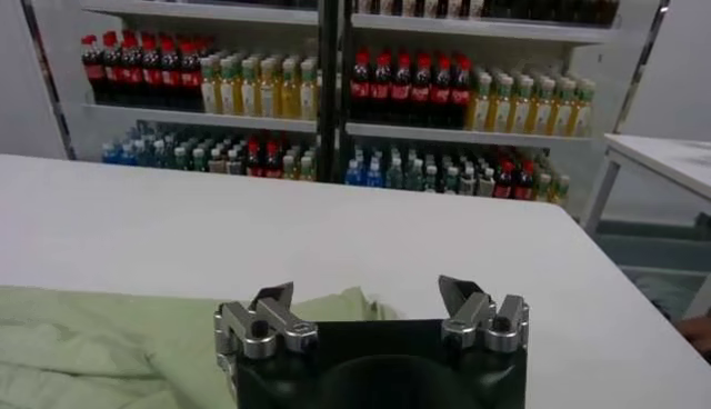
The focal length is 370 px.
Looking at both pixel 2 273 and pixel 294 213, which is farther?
pixel 294 213

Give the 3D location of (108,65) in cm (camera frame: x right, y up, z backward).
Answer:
(-90.4, 51.7, -131.2)

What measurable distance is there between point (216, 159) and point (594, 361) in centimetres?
137.0

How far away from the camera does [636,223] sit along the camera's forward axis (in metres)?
2.185

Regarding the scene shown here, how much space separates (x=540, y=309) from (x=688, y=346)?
14.3 centimetres

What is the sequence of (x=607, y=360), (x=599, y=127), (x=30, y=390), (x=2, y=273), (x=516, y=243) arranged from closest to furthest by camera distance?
(x=30, y=390) < (x=607, y=360) < (x=2, y=273) < (x=516, y=243) < (x=599, y=127)

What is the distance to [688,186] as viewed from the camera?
83.8 centimetres

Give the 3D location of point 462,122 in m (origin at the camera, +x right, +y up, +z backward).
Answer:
(0.378, 0.316, -1.350)

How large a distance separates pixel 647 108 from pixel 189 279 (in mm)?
2173

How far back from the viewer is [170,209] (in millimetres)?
559

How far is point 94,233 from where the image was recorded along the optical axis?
0.491m

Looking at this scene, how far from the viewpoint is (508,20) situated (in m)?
1.211

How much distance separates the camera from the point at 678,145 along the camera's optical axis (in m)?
1.070

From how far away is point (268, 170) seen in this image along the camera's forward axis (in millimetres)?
1431

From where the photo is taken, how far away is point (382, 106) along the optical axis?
52.36 inches

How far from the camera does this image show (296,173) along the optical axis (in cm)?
143.5

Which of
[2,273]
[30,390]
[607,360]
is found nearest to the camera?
[30,390]

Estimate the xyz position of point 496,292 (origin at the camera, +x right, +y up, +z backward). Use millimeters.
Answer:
(161, -99, -433)

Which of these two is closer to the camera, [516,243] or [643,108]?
[516,243]

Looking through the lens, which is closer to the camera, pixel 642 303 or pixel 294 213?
pixel 642 303

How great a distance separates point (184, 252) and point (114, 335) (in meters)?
0.136

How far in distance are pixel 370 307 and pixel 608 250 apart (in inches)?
86.33

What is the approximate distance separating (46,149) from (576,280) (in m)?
2.753
